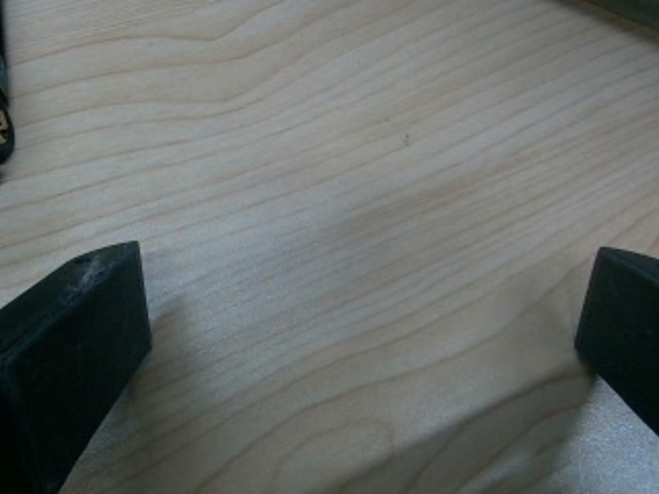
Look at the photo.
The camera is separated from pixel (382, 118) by 12.2 cm.
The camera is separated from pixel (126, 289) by 7.8 cm.
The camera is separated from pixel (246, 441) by 8.7 cm.
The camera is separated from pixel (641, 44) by 13.6 cm.
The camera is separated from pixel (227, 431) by 8.8 cm.
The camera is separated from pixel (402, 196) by 11.2 cm.
